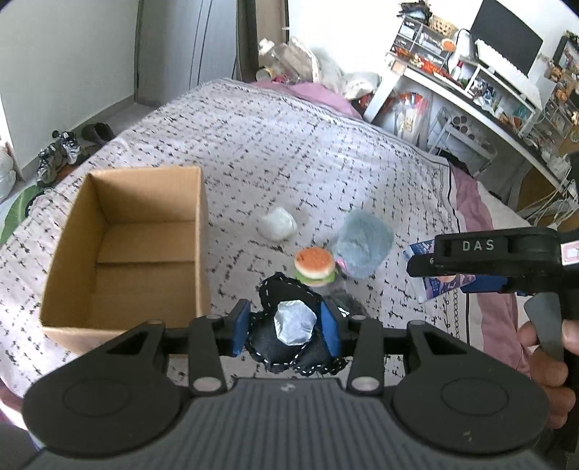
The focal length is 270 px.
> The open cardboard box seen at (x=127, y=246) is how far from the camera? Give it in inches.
12.0 inches
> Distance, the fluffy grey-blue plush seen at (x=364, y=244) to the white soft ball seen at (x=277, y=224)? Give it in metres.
0.116 metres
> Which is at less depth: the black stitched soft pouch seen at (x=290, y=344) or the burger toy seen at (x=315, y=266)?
the black stitched soft pouch
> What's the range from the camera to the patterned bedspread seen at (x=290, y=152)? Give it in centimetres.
52.3 centimetres
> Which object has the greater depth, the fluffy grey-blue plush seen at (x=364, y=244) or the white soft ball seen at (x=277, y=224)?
the white soft ball
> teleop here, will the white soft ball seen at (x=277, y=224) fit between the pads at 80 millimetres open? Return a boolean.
true
